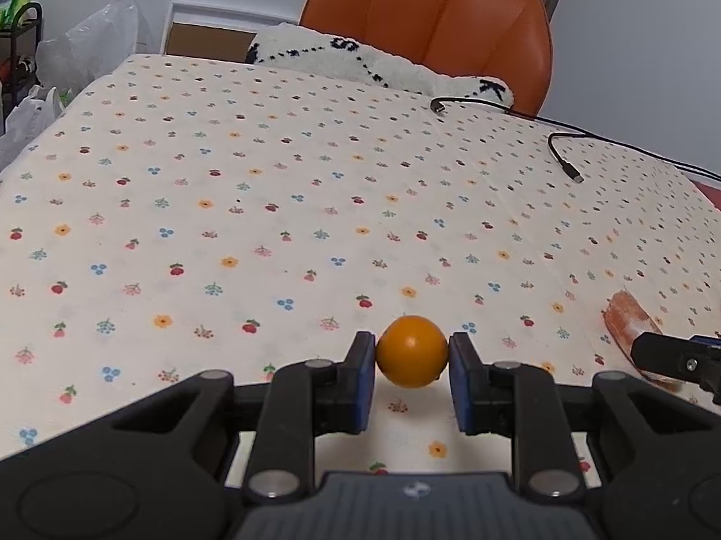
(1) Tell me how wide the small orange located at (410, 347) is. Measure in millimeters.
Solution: Something like 23 millimeters.
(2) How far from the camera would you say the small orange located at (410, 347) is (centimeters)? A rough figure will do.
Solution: It's roughly 15 centimeters from the lens.
